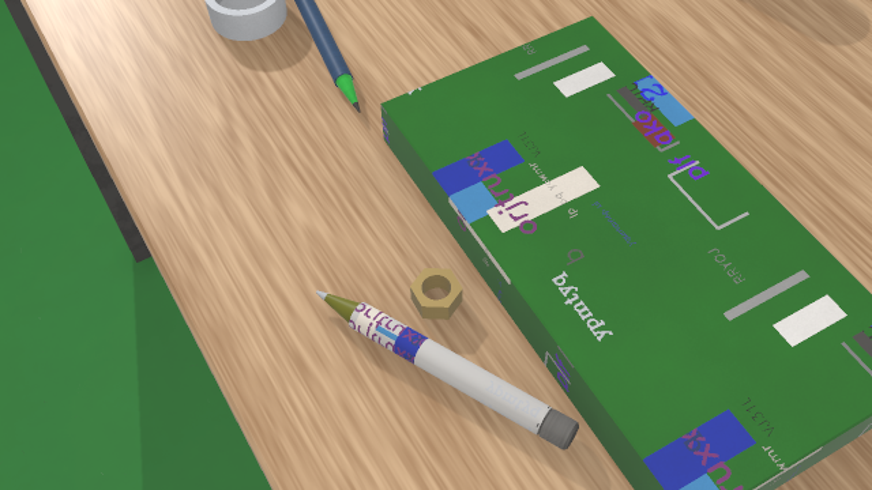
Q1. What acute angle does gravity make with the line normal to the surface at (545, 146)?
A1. 0 degrees

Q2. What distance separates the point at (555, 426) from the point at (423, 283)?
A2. 84 millimetres

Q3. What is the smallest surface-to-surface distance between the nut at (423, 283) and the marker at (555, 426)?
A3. 10 millimetres

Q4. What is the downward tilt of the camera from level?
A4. 55 degrees

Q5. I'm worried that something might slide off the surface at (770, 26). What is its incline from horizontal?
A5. 0 degrees

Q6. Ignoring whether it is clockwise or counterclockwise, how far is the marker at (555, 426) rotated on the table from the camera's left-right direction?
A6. 33 degrees

